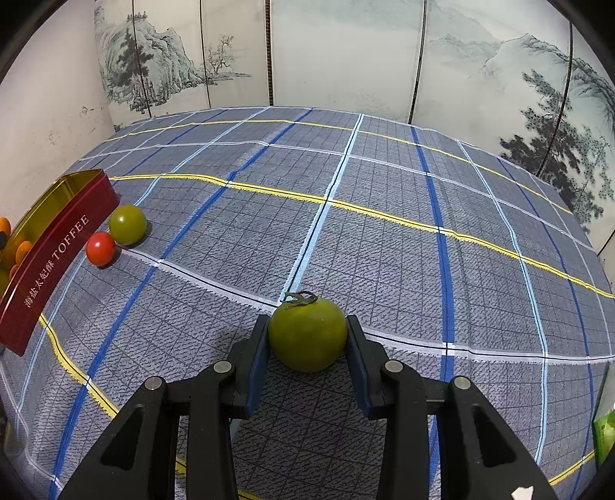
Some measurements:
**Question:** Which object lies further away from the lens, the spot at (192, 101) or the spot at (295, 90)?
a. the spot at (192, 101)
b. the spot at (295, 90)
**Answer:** a.

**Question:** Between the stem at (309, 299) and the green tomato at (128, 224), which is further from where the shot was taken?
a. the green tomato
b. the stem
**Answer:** a.

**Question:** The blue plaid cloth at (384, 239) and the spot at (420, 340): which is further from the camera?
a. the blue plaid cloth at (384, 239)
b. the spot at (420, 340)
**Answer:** a.

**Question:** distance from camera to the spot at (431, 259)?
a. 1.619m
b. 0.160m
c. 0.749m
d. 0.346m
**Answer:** b.

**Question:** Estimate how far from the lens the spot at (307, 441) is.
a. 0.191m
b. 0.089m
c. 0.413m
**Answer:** b.

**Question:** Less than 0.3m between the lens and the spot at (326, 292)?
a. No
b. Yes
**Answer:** b.

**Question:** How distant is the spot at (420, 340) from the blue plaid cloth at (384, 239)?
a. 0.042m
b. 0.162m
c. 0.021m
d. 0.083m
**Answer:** d.

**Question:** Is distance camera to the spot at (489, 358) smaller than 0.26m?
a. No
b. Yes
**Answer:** b.

